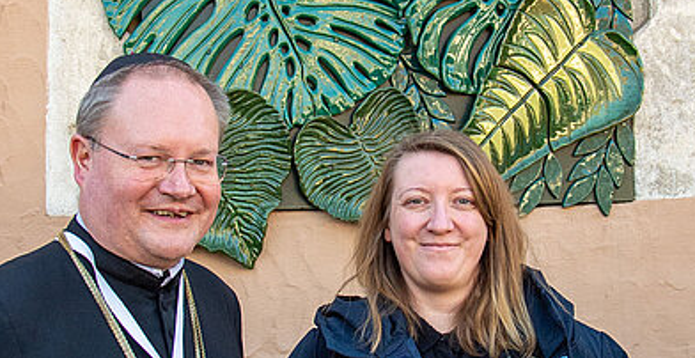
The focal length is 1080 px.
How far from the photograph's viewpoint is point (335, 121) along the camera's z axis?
3.39m

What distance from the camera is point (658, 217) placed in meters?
3.60

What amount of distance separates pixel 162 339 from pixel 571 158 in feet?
6.36

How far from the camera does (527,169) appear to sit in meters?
3.51

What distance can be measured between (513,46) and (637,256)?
2.70 feet

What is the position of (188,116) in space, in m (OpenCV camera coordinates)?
(-0.27, -0.11, 1.87)

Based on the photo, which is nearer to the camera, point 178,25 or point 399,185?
point 399,185

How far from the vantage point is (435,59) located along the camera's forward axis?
3.43 meters

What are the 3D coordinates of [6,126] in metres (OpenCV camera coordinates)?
(-1.00, -0.16, 3.27)

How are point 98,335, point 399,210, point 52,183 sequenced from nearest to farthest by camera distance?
point 98,335 < point 399,210 < point 52,183

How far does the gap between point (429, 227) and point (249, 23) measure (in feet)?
4.43

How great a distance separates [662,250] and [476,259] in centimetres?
157

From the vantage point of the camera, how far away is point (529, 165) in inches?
138

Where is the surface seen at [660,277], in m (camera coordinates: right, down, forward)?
(1.06, 0.33, 3.60)

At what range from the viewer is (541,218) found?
139 inches

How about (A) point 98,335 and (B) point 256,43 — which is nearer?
(A) point 98,335

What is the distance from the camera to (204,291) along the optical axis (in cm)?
217

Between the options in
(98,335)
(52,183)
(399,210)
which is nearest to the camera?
(98,335)

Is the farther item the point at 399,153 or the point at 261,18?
the point at 261,18

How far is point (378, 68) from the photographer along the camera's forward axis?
3396 millimetres

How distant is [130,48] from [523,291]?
1.53 m

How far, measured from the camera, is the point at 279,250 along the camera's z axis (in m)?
3.40

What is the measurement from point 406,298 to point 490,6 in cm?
148
